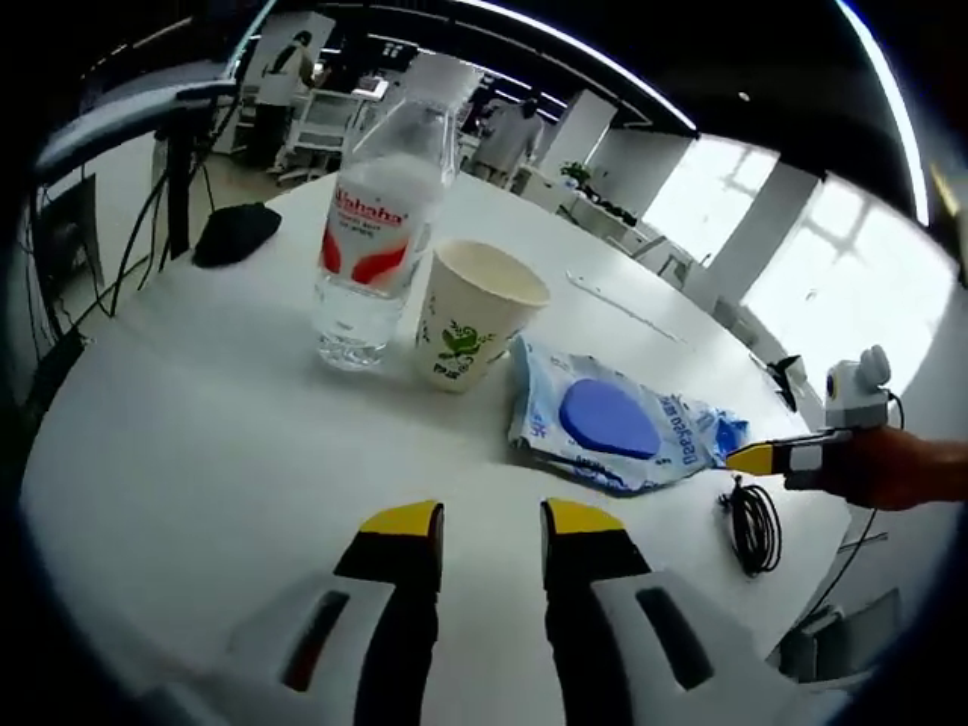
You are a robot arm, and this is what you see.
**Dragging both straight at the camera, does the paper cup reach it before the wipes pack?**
Yes.

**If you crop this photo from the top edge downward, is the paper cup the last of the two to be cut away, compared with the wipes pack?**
No.

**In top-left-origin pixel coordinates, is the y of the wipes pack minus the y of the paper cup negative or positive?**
Positive.

